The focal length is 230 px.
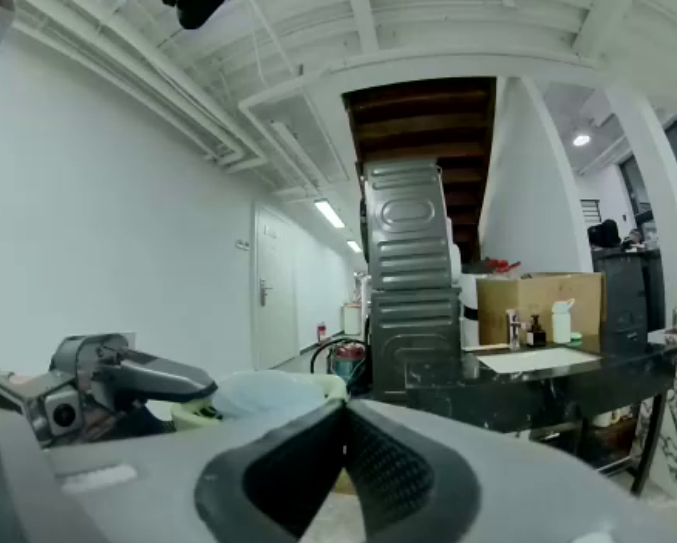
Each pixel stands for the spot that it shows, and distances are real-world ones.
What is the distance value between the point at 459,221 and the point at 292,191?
2226 mm

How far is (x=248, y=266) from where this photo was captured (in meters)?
2.611

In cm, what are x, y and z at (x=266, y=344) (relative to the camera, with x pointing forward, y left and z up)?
(276.6, 90.3, -90.4)

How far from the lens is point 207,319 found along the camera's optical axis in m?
1.936

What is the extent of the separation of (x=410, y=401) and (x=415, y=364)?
0.246m

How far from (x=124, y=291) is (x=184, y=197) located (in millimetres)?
966

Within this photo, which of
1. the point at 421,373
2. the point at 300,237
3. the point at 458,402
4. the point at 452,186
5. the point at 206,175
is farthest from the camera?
the point at 300,237

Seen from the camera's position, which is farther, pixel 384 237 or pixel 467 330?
pixel 467 330

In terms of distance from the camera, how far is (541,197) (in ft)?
4.548

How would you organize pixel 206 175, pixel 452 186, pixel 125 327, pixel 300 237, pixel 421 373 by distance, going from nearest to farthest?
pixel 421 373
pixel 125 327
pixel 206 175
pixel 452 186
pixel 300 237

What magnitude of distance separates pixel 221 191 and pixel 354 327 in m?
3.209

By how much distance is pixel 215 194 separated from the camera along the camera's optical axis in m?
2.175

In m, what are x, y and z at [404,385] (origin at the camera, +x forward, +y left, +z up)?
(1.272, -0.394, -0.680)

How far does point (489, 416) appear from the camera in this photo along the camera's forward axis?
50.1 cm

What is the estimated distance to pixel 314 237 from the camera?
4543mm

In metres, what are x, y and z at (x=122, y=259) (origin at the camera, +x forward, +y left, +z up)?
(1.231, 1.429, 0.104)

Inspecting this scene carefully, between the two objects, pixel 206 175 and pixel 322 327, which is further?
pixel 322 327

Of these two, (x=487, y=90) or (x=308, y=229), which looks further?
(x=308, y=229)

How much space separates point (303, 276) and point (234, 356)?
204.1 centimetres

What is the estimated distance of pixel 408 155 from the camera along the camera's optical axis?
2139 millimetres

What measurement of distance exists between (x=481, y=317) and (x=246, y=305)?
2.276 m

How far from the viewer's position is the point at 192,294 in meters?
1.806

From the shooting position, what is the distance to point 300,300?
3.795m
